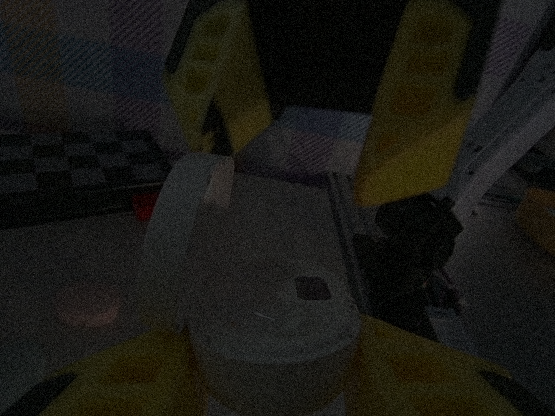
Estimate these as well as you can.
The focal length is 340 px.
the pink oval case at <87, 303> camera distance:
12.9 inches.
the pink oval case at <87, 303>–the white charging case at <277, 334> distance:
12.8 inches.
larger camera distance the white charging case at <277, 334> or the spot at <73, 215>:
The spot at <73, 215>.
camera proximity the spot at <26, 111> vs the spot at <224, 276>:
The spot at <224, 276>.
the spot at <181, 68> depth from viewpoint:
4.8 inches.
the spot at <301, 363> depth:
2.4 inches.
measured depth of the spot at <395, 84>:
3.8 inches.
